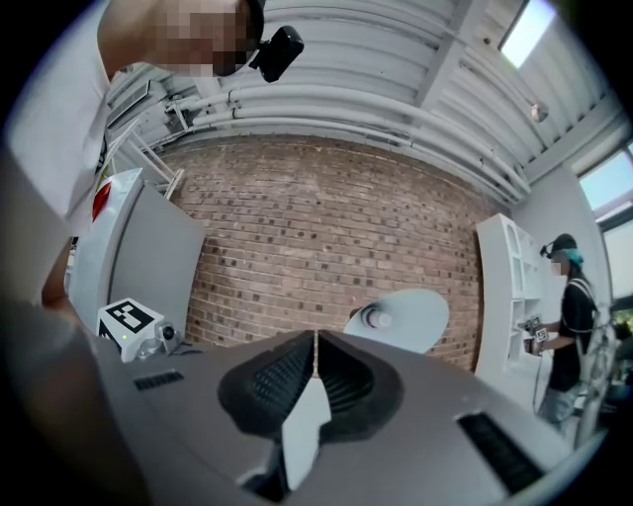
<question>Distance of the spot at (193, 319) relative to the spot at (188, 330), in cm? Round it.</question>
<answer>9 cm.</answer>
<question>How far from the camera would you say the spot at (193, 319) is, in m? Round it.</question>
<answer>0.73 m.</answer>
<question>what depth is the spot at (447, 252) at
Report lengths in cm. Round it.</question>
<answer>93 cm.</answer>
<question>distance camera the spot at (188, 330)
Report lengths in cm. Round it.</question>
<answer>71 cm.</answer>
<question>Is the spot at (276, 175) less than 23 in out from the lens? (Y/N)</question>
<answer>N.</answer>
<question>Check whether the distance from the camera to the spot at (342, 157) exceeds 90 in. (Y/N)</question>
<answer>N.</answer>
